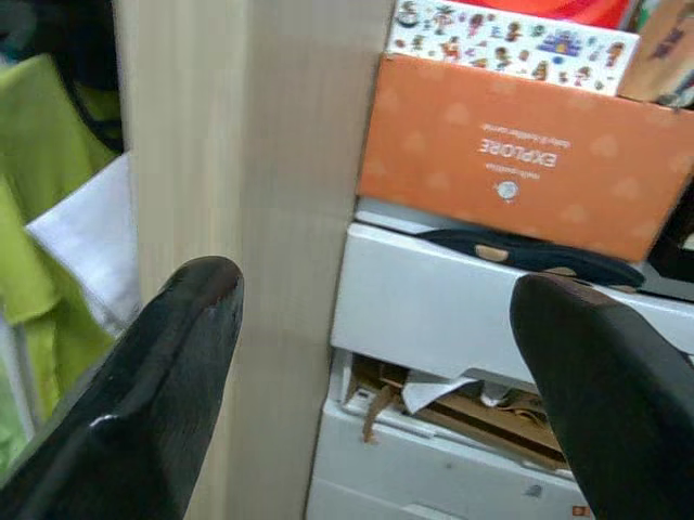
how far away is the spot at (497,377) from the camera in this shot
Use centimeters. It's about 45.7 cm away.
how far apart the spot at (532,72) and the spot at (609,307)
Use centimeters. The distance is about 35.7 cm.
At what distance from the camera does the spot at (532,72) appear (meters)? Around 0.373 m.
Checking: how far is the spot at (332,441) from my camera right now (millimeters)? Looks like 591 mm.
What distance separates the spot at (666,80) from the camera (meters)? 0.336 m from the camera.
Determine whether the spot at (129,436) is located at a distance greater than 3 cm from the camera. Yes.
